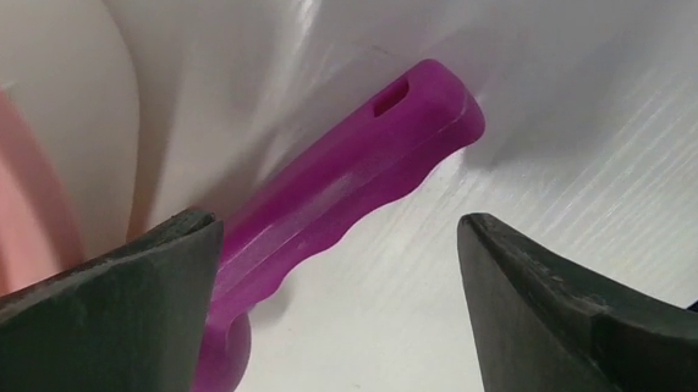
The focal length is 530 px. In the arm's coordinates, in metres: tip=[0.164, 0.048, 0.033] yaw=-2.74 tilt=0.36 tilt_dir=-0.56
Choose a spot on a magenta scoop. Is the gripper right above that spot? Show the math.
Magenta scoop: at (358, 174)
Where the gripper would land: (338, 221)
Offset right in the image: about 0.005 m
Offset up in the image: about 0.016 m
Image right, in the arm's axes = (cos(yaw), sin(yaw)) = (cos(-2.74), sin(-2.74)) = (-0.920, -0.391)
Image up, in the arm's axes = (-sin(yaw), cos(yaw)) = (0.391, -0.920)
Move = offset right * image right + offset up * image up = 0.005 * (-0.920, -0.391) + 0.016 * (0.391, -0.920) = (0.002, -0.017) m
Goal = tip + move = (0.164, 0.048) + (0.002, -0.017) = (0.166, 0.031) m
Distance to move = sqrt(0.002^2 + (-0.017)^2) = 0.017 m
Lined up (within 0.02 m)? 0.017 < 0.02, so yes
